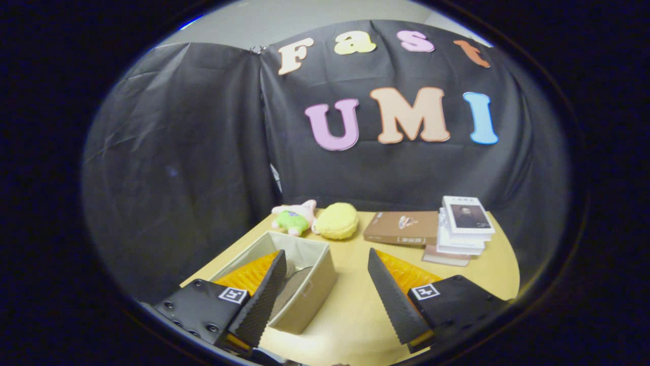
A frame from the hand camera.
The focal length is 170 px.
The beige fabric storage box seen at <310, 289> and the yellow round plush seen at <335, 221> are 343 mm apart.
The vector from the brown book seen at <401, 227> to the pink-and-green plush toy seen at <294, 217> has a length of 417 mm.
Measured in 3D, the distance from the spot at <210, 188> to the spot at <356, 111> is 862 mm.
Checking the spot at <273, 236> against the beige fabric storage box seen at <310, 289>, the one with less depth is the beige fabric storage box seen at <310, 289>.
